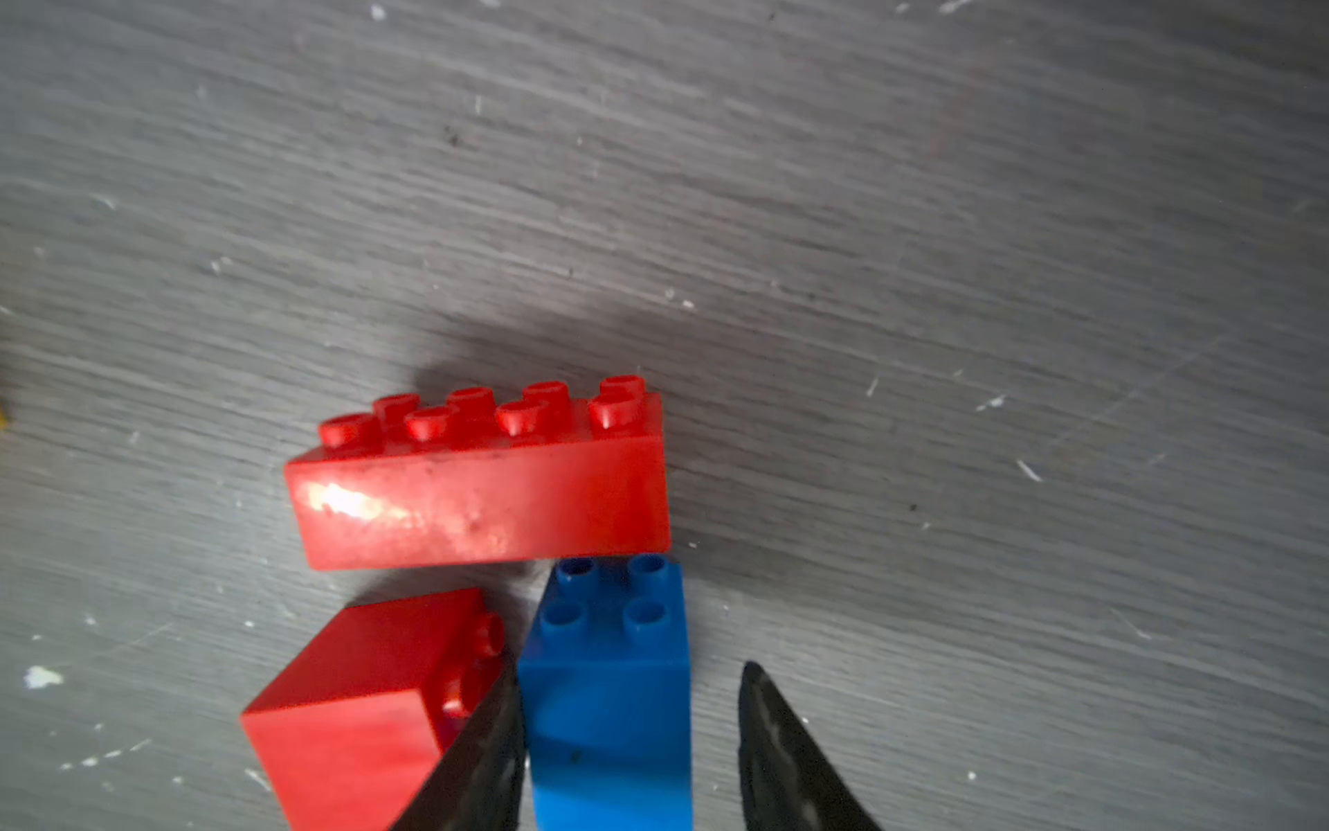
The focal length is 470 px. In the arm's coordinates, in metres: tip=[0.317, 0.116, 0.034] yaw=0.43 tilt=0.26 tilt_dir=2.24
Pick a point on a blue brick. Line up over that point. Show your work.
Blue brick: pixel (608, 720)
Spot straight below the gripper: (644, 684)
Offset right in the image ≈ -0.006 m
Offset up in the image ≈ 0.007 m, after correcting for the viewing angle (in raw pixels, the point is below the landing spot)
Image right, in the arm's axes = (cos(yaw), sin(yaw)) = (cos(0.43), sin(0.43)) = (0.909, 0.417)
Image up, in the arm's axes = (-sin(yaw), cos(yaw)) = (-0.417, 0.909)
Move = offset right × image right + offset up × image up = -0.006 × (0.909, 0.417) + 0.007 × (-0.417, 0.909) = (-0.008, 0.004) m
Goal = tip + move = (0.317, 0.116) + (-0.008, 0.004) = (0.309, 0.120) m
Length of the move = √((-0.008)² + 0.004²) = 0.009 m
Already lined up (within 0.02 m)? 0.009 < 0.02, so yes
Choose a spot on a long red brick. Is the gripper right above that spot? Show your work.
Long red brick: pixel (482, 496)
Spot straight below the gripper: (644, 684)
Offset right in the image ≈ -0.028 m
Offset up in the image ≈ 0.040 m
Image right, in the arm's axes = (cos(yaw), sin(yaw)) = (cos(0.43), sin(0.43)) = (0.909, 0.417)
Image up, in the arm's axes = (-sin(yaw), cos(yaw)) = (-0.417, 0.909)
Move = offset right × image right + offset up × image up = -0.028 × (0.909, 0.417) + 0.040 × (-0.417, 0.909) = (-0.042, 0.025) m
Goal = tip + move = (0.317, 0.116) + (-0.042, 0.025) = (0.275, 0.141) m
Length of the move = √((-0.042)² + 0.025²) = 0.049 m
Lined up (within 0.02 m)? 0.049 ≥ 0.02, so no
